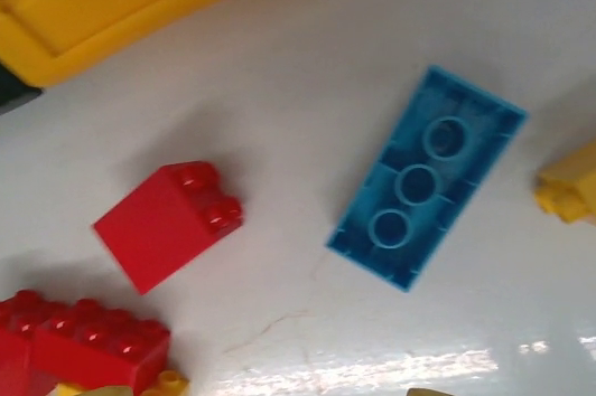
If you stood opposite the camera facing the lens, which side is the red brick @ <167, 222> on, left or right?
right
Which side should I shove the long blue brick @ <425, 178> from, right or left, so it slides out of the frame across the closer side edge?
left
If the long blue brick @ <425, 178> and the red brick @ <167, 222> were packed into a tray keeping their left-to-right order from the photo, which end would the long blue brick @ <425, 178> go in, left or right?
right
